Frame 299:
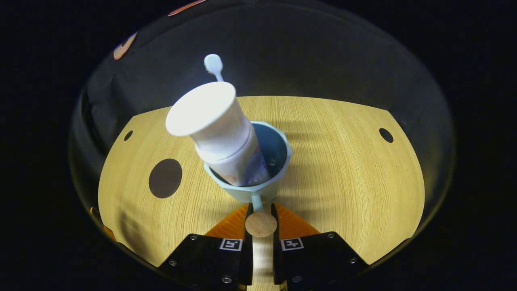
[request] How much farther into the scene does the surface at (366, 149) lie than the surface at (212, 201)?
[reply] It's 0.038 m farther away.
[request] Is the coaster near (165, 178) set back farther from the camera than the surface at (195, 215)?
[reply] Yes
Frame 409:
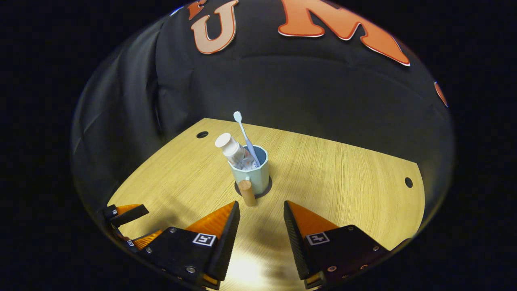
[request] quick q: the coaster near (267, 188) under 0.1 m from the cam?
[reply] No
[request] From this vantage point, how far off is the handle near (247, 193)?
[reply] That's 0.209 m.
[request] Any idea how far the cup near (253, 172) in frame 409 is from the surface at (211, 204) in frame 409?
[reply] 0.157 m
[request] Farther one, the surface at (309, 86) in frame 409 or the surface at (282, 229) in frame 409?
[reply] My answer is the surface at (309, 86) in frame 409.
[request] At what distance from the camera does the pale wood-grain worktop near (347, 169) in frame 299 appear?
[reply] 0.186 m.
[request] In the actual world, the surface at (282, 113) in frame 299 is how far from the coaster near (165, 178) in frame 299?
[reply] 0.285 m or so.
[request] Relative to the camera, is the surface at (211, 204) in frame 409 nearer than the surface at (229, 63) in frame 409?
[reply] Yes
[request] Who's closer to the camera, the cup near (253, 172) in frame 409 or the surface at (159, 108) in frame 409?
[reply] Should be the cup near (253, 172) in frame 409.
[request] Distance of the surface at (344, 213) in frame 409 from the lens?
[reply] Roughly 0.224 m from the viewpoint.
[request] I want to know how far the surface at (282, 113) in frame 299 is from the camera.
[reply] Around 0.274 m.
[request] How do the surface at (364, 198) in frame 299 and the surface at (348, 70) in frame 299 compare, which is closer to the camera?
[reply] It's the surface at (364, 198) in frame 299.
